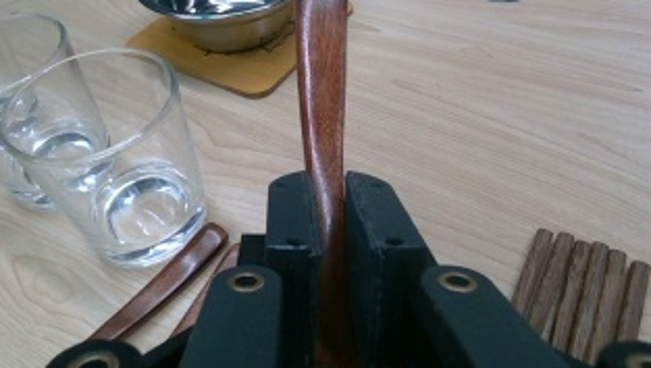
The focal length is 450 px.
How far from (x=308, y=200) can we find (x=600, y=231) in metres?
0.20

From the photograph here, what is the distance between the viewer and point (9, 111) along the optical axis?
175 mm

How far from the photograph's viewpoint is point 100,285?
0.22 meters

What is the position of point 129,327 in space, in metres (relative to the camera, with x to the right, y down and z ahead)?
(-0.088, 0.065, 0.197)

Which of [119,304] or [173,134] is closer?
[173,134]

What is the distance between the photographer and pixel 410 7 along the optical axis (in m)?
0.37

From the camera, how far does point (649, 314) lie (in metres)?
0.21

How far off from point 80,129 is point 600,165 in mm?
277

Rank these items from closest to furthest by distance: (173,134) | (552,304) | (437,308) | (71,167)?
(437,308) → (71,167) → (173,134) → (552,304)

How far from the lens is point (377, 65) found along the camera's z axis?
32.5 cm

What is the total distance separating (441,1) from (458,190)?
0.665ft

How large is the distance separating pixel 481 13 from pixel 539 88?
96 millimetres

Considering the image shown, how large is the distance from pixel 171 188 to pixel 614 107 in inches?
10.53

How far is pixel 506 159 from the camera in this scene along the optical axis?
265 mm

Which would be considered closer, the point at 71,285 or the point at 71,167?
the point at 71,167

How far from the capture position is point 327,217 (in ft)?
0.32

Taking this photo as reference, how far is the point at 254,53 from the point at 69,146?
0.531 ft

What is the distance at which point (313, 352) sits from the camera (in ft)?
0.26

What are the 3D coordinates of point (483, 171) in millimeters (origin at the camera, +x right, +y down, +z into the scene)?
(87, -7, 260)

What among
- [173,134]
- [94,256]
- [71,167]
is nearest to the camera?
[71,167]

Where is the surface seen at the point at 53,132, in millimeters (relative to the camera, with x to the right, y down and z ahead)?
(-128, -24, 201)

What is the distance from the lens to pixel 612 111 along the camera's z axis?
0.949ft

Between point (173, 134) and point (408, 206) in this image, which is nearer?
point (173, 134)
